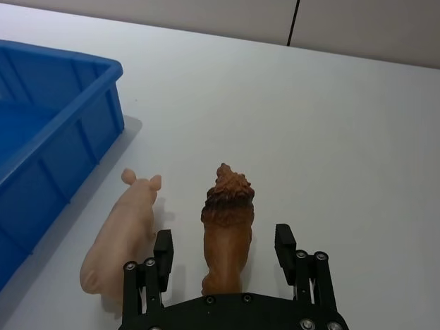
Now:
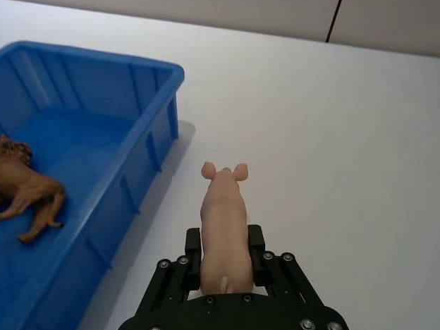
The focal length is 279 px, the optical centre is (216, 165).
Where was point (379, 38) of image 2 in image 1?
[337, 42]
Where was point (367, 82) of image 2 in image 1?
[319, 83]
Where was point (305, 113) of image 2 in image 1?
[253, 111]
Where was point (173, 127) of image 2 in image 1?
[116, 121]
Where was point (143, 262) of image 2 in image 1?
[66, 249]
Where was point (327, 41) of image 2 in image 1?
[288, 44]
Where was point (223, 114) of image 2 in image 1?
[173, 111]
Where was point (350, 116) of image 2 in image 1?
[296, 115]
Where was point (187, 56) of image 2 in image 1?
[147, 57]
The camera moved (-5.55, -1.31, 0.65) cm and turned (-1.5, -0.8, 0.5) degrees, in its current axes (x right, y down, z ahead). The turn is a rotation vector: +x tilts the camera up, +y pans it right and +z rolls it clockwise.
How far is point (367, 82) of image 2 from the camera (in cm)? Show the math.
In image 1: (319, 83)
Lens distortion: small
With the camera's turn undone = (319, 83) rotated by (1.5, 0.8, -0.5) degrees = (324, 74)
Shift in x = 324 - 367 = -43 px
Pixels from centre = 324 - 216 = 108 px
Depth = (focal length * move right - pixels from centre * move ahead) / shift = (279 * (-5.55) - 108 * 0.65) / (-43) = (-1548.45 - 70.2) / (-43) = -1618.65 / (-43) = 37.6 cm
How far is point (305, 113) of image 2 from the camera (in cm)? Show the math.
In image 1: (253, 111)
Lens distortion: small
With the camera's turn undone = (253, 111) rotated by (1.5, 0.8, -0.5) degrees = (257, 103)
Shift in x = 257 - 305 = -48 px
Pixels from centre = 257 - 216 = 41 px
Depth = (focal length * move right - pixels from centre * move ahead) / shift = (279 * (-5.55) - 41 * 0.65) / (-48) = (-1548.45 - 26.65) / (-48) = -1575.1 / (-48) = 32.8 cm
